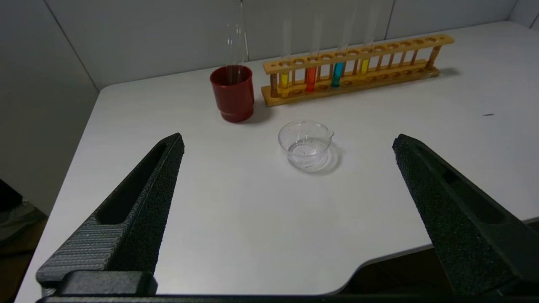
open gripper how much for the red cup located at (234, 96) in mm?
~73 mm.
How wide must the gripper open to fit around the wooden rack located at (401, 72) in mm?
~88 mm.
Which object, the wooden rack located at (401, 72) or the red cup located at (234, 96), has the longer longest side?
The wooden rack.
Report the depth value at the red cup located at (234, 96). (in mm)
~509 mm.
